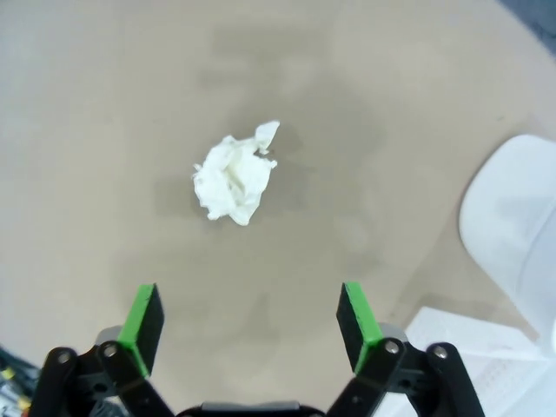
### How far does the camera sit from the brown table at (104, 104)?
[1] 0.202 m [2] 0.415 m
[1] 0.202 m

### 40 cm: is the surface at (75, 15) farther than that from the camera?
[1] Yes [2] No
[2] No

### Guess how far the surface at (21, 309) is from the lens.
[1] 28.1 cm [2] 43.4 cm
[1] 28.1 cm

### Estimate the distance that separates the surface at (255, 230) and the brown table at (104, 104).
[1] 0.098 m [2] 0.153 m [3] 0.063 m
[2] 0.153 m

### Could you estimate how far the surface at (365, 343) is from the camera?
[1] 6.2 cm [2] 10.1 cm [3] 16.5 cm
[2] 10.1 cm

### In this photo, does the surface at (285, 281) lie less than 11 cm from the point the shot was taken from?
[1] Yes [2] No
[2] No

